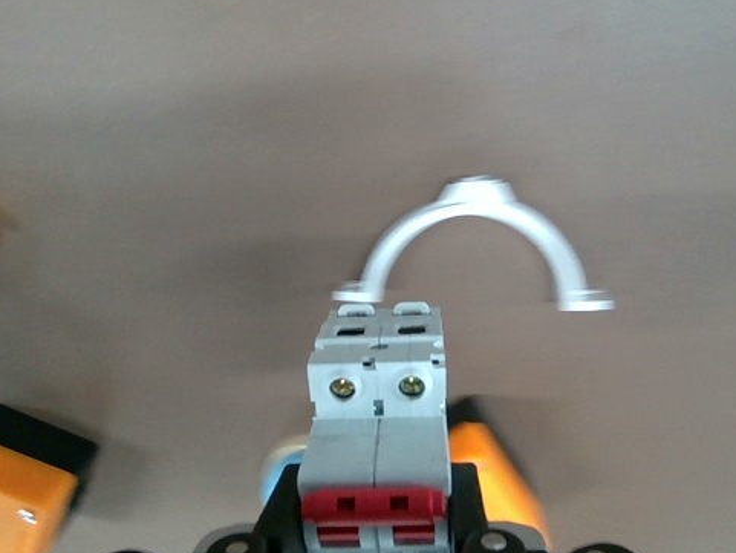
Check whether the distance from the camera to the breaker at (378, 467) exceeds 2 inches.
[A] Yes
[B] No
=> A
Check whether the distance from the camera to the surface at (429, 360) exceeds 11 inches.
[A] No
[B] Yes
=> A
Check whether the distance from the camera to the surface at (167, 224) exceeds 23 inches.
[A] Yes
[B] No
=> B
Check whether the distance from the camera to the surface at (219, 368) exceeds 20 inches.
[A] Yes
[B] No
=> B
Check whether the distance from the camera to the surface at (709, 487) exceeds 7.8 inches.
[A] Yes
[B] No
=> A
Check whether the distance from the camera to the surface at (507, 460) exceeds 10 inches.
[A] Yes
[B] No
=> A
